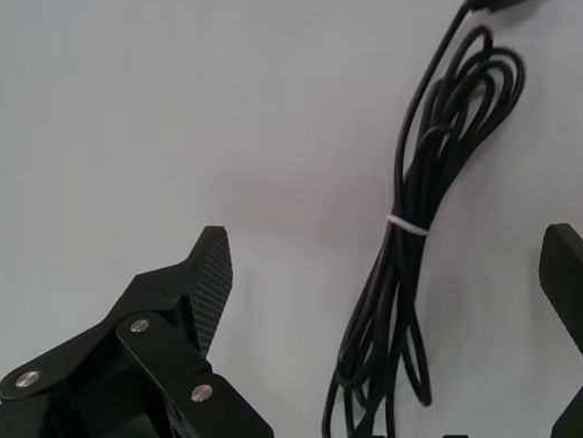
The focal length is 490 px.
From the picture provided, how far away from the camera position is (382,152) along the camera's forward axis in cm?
18.1

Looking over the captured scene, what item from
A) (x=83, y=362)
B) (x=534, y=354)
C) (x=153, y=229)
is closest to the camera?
(x=83, y=362)

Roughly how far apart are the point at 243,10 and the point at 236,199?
0.077 metres

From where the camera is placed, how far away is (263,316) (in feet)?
0.658

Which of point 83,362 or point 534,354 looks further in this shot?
point 534,354

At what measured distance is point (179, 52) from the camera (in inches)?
8.36

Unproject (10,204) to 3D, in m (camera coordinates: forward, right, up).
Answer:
(0.248, -0.131, 0.007)

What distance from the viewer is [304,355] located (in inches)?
7.66

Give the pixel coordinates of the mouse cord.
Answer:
(414, 220)

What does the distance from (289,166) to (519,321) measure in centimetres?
10.2

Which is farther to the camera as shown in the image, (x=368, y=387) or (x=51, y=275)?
(x=51, y=275)

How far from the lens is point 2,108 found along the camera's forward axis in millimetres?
248

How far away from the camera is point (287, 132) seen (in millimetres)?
195

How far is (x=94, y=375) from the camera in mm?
105

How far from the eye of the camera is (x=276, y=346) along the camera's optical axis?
0.199m

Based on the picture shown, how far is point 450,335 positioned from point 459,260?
2.7cm

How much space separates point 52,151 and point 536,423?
231 millimetres

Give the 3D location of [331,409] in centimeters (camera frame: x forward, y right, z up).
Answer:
(18.6, 1.6, -7.1)
